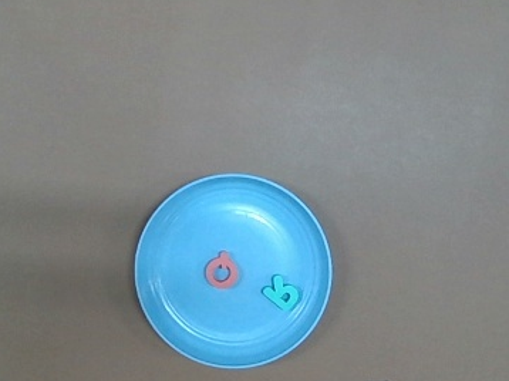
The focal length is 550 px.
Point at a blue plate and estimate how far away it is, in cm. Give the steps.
Location: (174, 319)
Edges: (134, 271), (331, 271)
Span in the image = 331 - 134 = 197 px
Actual span ≈ 19.8 cm
Distance = focal length × actual span / span in the image = 550 × 19.8 / 197 = 55.3 cm
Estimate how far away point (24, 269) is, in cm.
57.7
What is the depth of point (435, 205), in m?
0.565
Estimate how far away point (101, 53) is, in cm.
56.3
